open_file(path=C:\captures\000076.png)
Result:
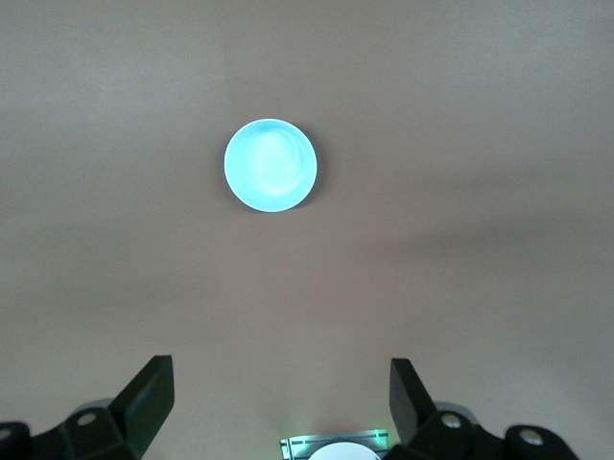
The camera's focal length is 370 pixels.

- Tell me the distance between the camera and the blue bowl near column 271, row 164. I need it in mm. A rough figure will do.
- approximately 518 millimeters
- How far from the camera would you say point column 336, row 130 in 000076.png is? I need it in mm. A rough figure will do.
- approximately 508 millimeters
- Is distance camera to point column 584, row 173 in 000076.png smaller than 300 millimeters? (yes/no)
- no
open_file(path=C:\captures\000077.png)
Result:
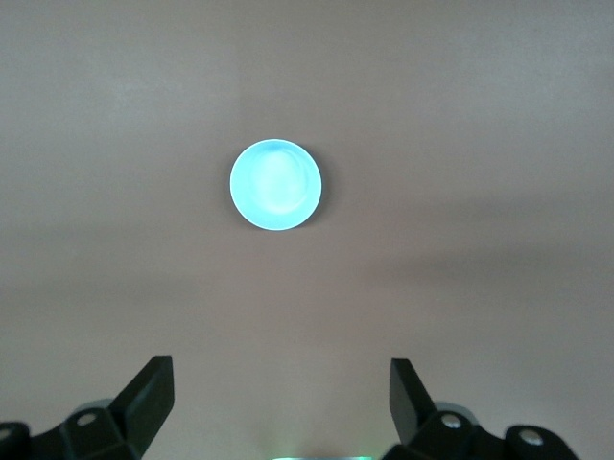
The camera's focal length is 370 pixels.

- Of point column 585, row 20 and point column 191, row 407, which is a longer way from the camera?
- point column 191, row 407
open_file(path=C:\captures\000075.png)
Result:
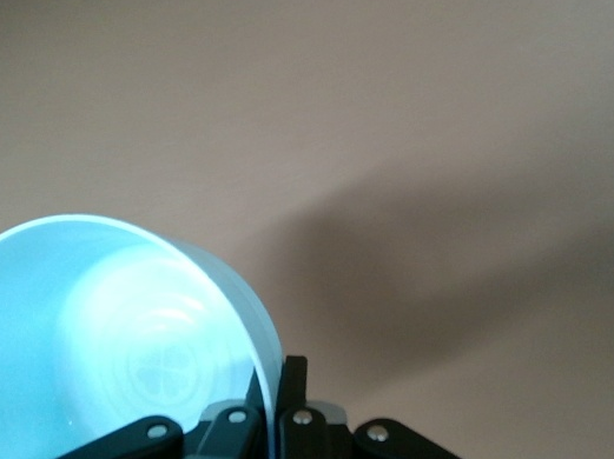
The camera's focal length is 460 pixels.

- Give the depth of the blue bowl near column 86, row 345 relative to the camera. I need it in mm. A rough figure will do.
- approximately 175 millimeters
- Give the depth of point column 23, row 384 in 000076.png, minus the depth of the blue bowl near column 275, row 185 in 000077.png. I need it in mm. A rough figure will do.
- 111 millimeters
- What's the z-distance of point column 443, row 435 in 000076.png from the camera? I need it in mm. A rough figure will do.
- approximately 98 millimeters
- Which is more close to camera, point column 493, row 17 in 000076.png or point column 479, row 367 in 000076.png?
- point column 493, row 17 in 000076.png
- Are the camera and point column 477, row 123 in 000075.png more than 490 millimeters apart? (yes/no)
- no
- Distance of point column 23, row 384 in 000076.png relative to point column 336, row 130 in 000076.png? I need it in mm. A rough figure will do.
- approximately 682 millimeters
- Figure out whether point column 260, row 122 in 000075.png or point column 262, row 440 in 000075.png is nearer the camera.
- point column 262, row 440 in 000075.png
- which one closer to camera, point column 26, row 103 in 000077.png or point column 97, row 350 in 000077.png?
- point column 26, row 103 in 000077.png
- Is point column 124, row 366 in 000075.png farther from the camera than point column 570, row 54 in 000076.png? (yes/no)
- no
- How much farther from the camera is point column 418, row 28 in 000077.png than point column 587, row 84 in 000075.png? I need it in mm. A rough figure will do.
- 218 millimeters
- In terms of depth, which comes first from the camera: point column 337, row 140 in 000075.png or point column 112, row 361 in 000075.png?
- point column 112, row 361 in 000075.png
